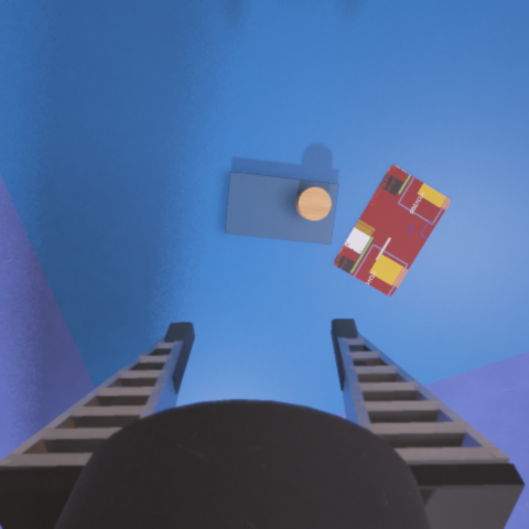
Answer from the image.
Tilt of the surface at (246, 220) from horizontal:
0°
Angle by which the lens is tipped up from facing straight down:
9°
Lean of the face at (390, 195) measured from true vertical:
90°
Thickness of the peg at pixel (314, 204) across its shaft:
0.02 metres
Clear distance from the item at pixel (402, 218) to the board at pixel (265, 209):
0.01 metres
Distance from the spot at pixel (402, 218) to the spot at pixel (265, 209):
0.10 metres
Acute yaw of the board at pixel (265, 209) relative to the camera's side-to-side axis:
6°
